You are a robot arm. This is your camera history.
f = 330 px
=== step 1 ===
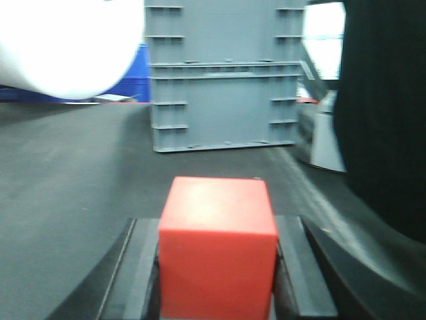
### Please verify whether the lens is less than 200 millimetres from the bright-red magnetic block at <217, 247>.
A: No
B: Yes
B

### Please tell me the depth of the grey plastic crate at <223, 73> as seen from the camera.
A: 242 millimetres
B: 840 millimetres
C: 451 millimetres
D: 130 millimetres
B

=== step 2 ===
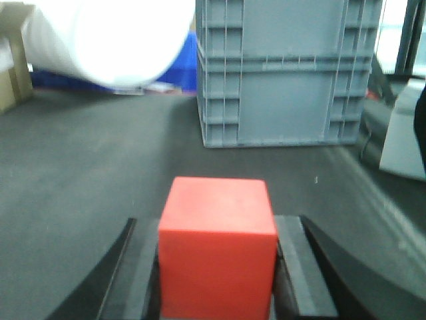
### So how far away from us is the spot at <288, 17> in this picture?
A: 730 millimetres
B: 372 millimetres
A

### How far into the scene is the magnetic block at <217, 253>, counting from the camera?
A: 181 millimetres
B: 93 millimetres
B

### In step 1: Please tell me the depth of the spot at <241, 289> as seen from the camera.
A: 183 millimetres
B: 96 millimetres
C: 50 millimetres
B

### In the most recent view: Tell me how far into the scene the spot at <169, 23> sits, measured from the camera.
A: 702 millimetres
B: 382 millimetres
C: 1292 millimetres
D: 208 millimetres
C

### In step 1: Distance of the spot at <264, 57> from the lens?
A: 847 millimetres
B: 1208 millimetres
A

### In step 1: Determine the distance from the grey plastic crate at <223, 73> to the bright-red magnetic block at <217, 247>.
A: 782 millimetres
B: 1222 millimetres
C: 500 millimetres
A

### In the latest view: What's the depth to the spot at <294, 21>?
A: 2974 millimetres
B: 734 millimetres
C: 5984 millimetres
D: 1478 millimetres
B

